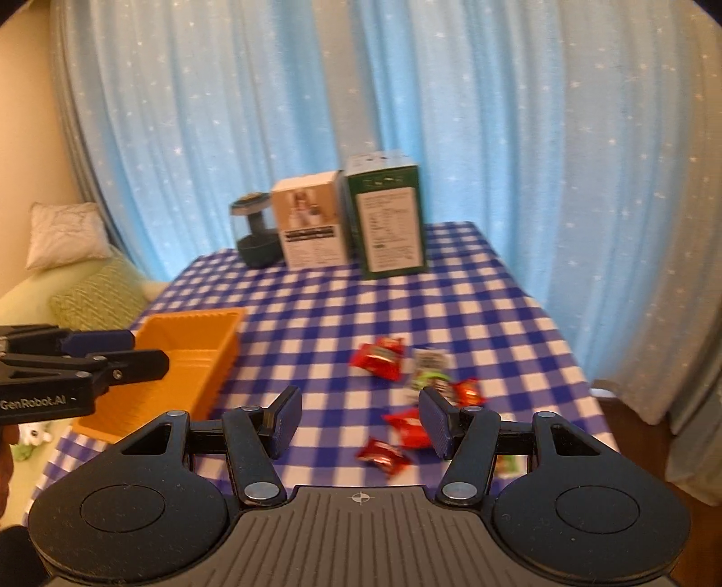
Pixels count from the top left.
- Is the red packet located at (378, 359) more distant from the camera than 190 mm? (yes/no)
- Yes
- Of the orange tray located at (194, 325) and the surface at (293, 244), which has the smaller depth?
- The orange tray located at (194, 325)
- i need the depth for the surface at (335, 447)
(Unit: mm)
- ~357 mm
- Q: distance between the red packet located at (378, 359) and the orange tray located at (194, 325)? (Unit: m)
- ~0.320 m
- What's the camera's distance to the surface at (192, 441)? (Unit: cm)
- ~7.9 cm
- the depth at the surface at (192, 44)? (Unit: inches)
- ~28.4 in
